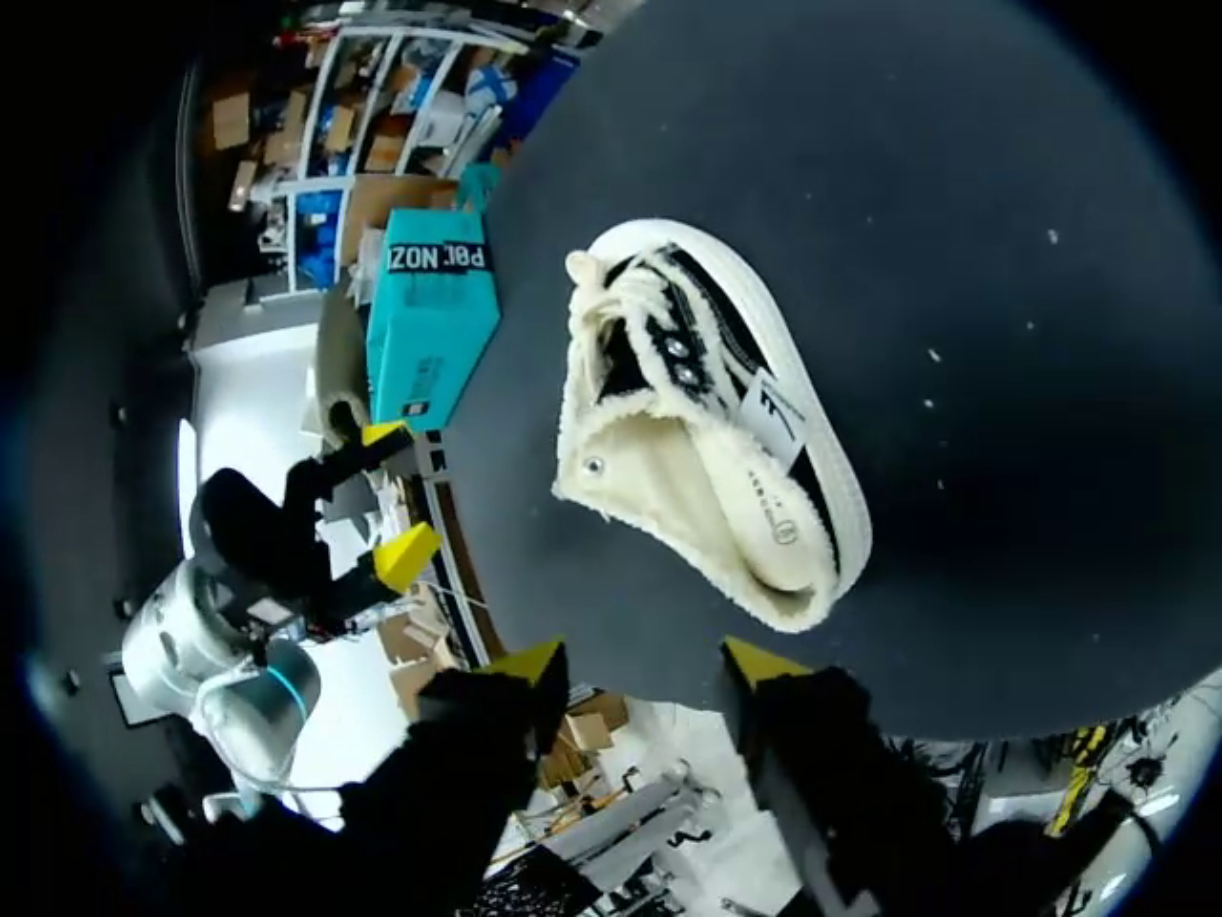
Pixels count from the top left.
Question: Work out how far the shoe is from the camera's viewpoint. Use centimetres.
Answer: The camera is 22.2cm from the shoe.

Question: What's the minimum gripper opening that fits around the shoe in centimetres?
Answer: Around 14.2cm, I'd say.

